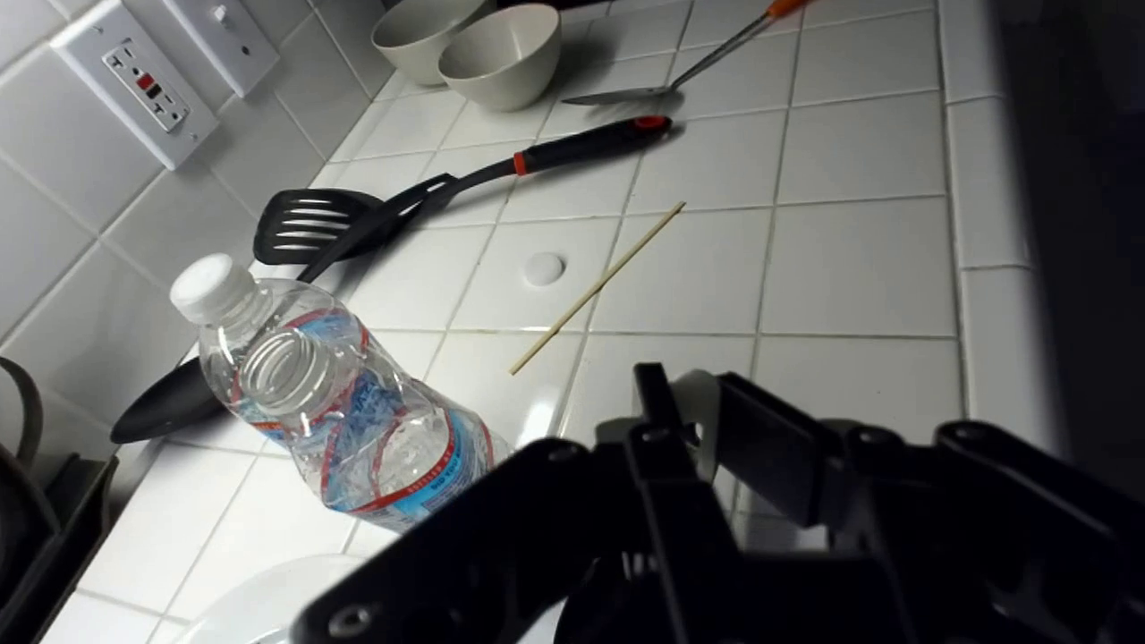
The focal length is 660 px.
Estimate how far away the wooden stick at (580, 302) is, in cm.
48.6
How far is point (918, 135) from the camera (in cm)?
44.7
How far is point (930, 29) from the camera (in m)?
0.51
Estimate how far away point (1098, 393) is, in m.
1.15
